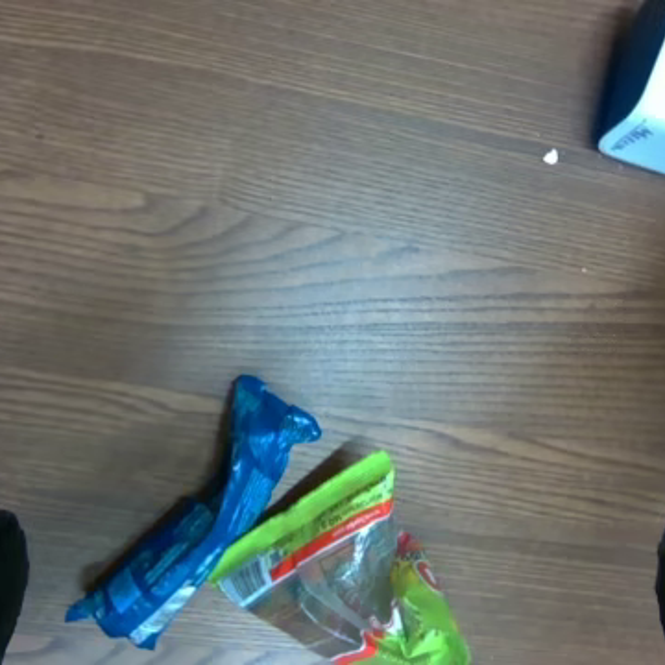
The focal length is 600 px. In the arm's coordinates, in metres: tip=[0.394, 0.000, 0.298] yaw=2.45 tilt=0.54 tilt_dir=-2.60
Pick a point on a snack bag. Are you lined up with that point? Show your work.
Snack bag: at (324, 571)
Where the gripper would land: (245, 411)
Error right in the picture: about 0.045 m
Error up in the picture: about -0.091 m
Picture right, in the arm's axes = (cos(yaw), sin(yaw)) = (cos(2.45), sin(2.45)) = (-0.770, 0.638)
Picture up, in the arm's axes = (-sin(yaw), cos(yaw)) = (-0.638, -0.770)
Move = error right * picture right + error up * picture up = 0.045 * (-0.770, 0.638) + (-0.091) * (-0.638, -0.770) = (0.023, 0.099) m
New position = tip + move = (0.394, 0.000) + (0.023, 0.099) = (0.417, 0.099) m
Length of the move = sqrt(0.023^2 + 0.099^2) = 0.102 m
Lined up (within 0.02 m)? 0.102 >= 0.02, so no
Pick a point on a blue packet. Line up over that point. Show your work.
Blue packet: at (148, 588)
Where the gripper would land: (245, 411)
Error right in the picture: about -0.053 m
Error up in the picture: about -0.100 m
Picture right, in the arm's axes = (cos(yaw), sin(yaw)) = (cos(2.45), sin(2.45)) = (-0.770, 0.638)
Picture up, in the arm's axes = (-sin(yaw), cos(yaw)) = (-0.638, -0.770)
Move = error right * picture right + error up * picture up = -0.053 * (-0.770, 0.638) + (-0.100) * (-0.638, -0.770) = (0.105, 0.043) m
New position = tip + move = (0.394, 0.000) + (0.105, 0.043) = (0.499, 0.043) m
Length of the move = sqrt(0.105^2 + 0.043^2) = 0.113 m
Lined up already (within 0.02 m)? 0.113 >= 0.02, so no
